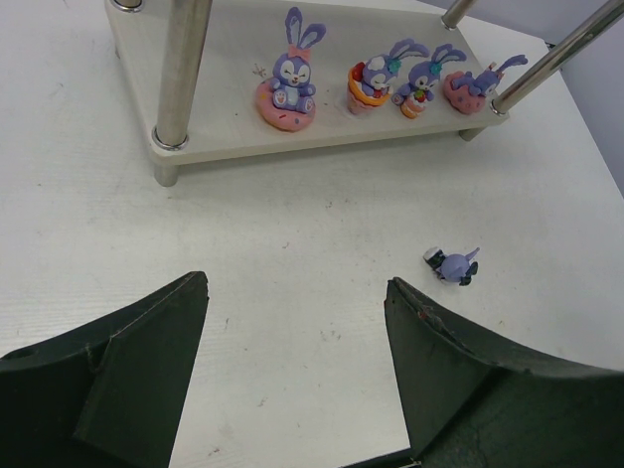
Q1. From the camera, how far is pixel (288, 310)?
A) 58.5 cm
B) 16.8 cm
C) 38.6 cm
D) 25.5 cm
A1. C

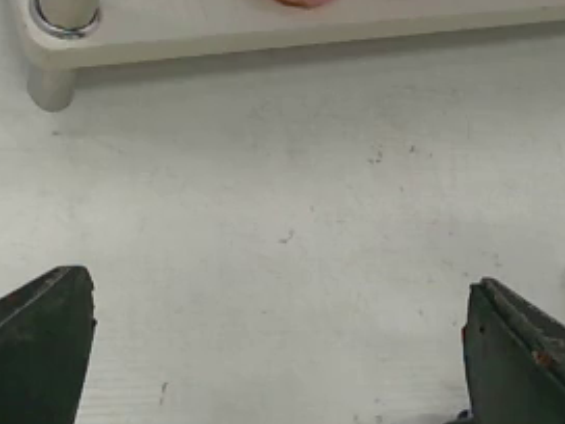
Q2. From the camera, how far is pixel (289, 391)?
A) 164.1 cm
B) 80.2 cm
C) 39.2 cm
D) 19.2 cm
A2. C

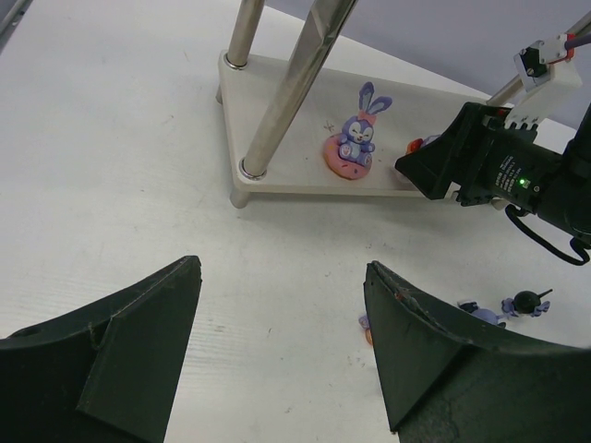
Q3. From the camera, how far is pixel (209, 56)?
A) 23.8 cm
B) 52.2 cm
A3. B

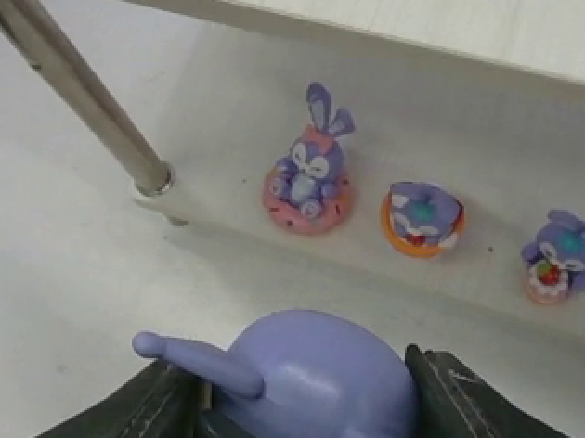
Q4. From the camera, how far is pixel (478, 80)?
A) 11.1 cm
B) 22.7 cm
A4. B

